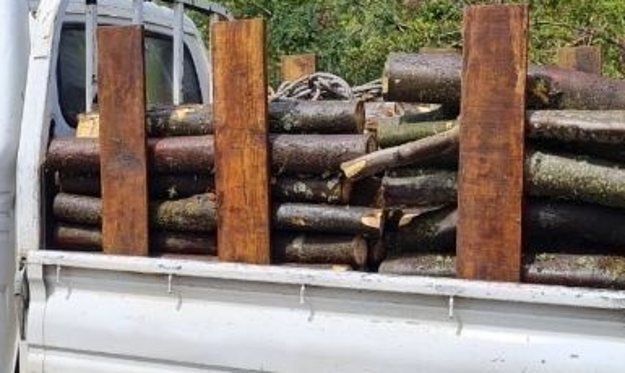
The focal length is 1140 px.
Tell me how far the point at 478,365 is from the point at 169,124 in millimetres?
1507

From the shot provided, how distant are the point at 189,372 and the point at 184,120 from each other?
96 cm

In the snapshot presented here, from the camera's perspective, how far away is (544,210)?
3.79 m

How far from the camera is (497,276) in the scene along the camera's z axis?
3.72 meters

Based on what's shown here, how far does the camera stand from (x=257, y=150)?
4.07 m

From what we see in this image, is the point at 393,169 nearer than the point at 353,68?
Yes

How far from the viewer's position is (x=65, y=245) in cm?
442

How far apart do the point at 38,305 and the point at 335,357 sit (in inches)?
48.2

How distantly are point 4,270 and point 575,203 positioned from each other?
2153 millimetres

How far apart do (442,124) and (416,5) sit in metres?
8.05

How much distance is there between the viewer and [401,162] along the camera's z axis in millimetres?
3911

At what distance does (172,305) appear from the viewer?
13.4 ft

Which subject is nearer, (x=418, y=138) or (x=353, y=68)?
(x=418, y=138)

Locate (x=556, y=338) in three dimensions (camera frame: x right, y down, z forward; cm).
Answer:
(74, 47, 357)

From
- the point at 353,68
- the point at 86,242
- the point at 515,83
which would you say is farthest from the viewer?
the point at 353,68

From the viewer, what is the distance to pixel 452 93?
3900 mm

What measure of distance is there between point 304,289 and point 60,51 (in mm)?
1613

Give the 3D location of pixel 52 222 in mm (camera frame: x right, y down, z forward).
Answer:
(-1030, 144, 4440)

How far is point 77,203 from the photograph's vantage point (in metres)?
4.36

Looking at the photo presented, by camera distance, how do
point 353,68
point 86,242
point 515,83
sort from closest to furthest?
point 515,83 < point 86,242 < point 353,68

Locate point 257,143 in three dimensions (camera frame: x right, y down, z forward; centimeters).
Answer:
(-20, -15, 406)

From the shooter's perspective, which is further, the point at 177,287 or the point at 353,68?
the point at 353,68

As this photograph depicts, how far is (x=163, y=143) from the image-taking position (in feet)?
14.1
